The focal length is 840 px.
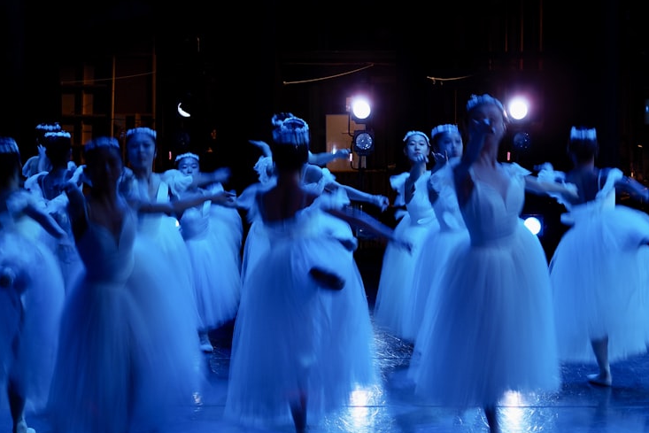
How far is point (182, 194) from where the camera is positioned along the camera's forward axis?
287 inches

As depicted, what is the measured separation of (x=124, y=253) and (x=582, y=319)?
3078 millimetres

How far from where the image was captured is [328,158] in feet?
23.1

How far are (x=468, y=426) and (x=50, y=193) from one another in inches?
133

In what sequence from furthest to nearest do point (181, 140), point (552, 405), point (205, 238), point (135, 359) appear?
point (181, 140) → point (205, 238) → point (552, 405) → point (135, 359)

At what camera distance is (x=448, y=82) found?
13.2m

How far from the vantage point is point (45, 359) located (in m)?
4.44

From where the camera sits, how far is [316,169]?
6349 mm

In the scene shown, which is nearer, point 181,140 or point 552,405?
point 552,405

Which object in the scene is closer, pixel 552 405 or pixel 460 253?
pixel 460 253

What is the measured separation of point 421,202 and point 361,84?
353 inches

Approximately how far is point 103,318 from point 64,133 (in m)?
2.51

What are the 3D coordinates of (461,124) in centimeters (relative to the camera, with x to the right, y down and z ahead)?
(228, -153, 1389)

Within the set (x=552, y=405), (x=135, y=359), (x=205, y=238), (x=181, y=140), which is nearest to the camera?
(x=135, y=359)

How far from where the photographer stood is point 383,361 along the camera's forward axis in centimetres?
665

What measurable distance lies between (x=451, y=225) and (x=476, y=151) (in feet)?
7.16

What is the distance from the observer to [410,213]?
7.32m

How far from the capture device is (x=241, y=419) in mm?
4104

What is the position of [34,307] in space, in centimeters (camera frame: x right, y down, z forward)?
(-154, 49, 445)

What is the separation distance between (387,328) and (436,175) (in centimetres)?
275

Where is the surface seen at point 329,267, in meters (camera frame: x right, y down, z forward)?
(0.03, 0.25, 4.11)

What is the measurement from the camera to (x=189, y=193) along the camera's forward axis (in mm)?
6798
